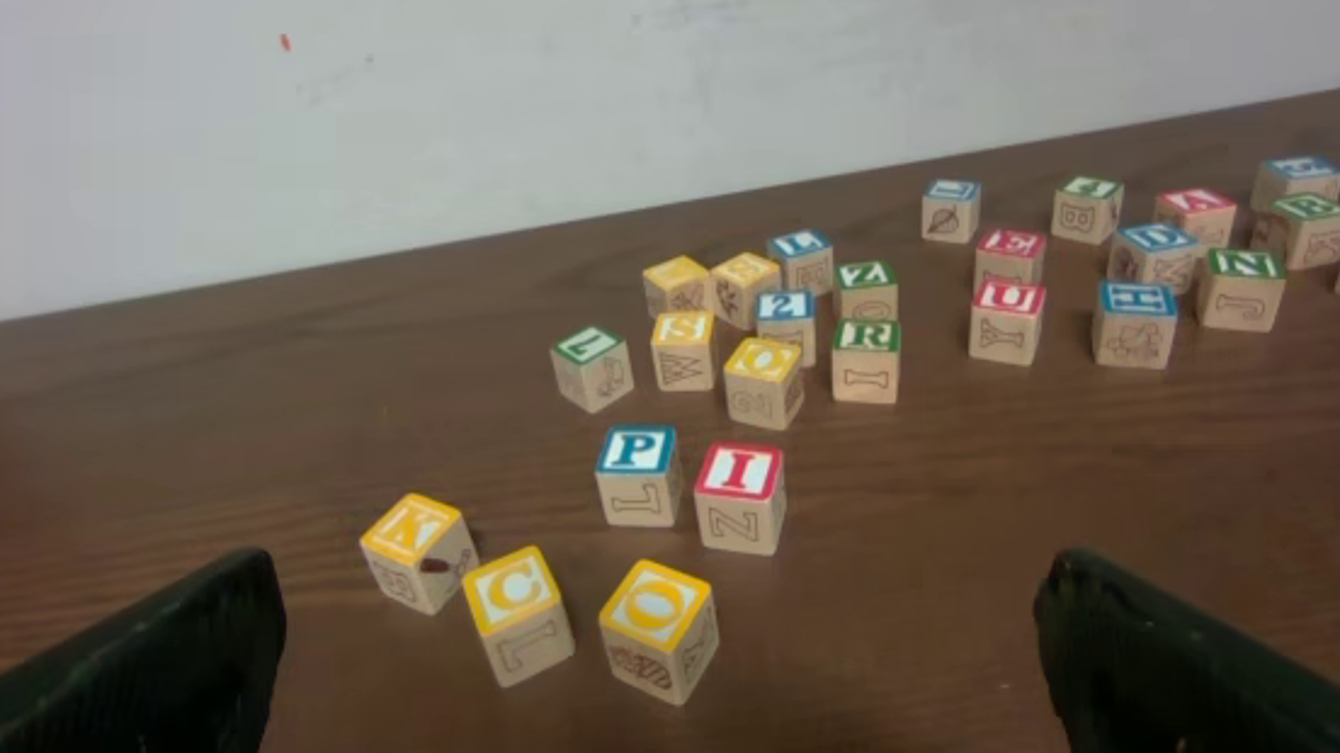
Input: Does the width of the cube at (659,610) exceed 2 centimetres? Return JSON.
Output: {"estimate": true}
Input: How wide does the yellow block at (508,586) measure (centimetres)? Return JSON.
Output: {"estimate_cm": 2.9}
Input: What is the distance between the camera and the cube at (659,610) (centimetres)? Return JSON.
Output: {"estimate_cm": 26.2}
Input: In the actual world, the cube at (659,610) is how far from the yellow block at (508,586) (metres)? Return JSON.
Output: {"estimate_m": 0.056}
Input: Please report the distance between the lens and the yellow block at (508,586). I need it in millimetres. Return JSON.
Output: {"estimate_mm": 279}
